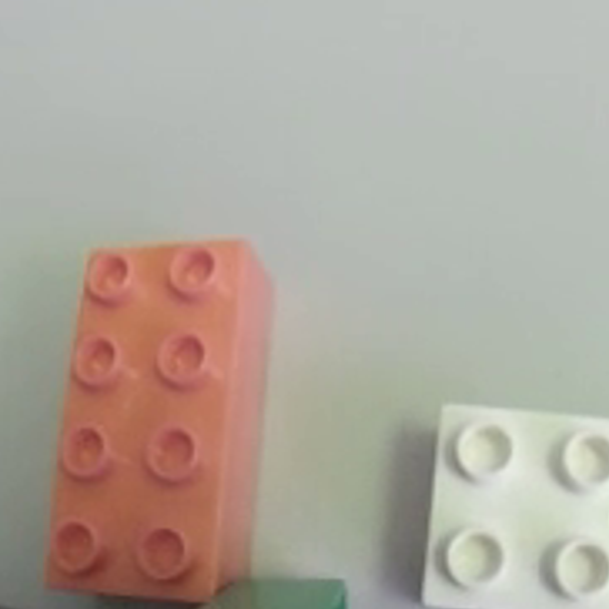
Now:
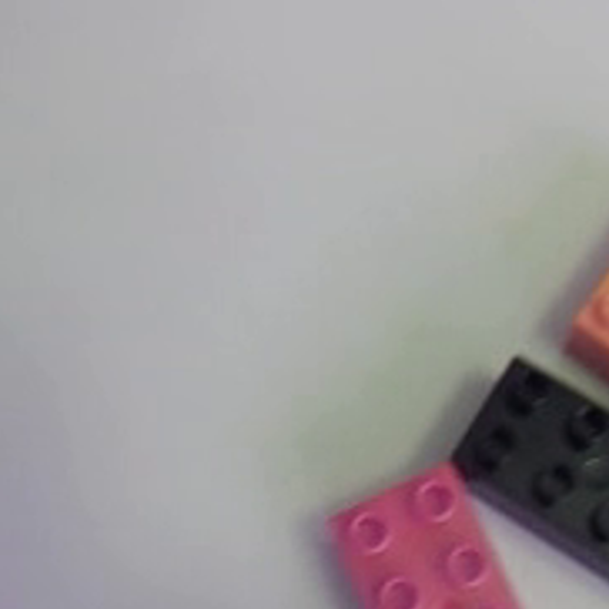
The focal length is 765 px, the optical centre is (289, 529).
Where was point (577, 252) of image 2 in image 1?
out of view
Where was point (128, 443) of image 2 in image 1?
out of view
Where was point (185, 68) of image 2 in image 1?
out of view
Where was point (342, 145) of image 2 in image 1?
out of view
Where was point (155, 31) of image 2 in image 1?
out of view
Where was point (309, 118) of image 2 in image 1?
out of view
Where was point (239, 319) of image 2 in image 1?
out of view
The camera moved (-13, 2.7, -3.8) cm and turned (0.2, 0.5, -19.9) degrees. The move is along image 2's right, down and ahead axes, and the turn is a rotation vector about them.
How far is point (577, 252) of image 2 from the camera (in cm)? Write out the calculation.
Same point in image 1: out of view, so can't triangulate
Depth ≈ 19.3 cm
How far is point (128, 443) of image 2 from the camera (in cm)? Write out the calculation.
Same point in image 1: out of view, so can't triangulate
Depth ≈ 20.5 cm
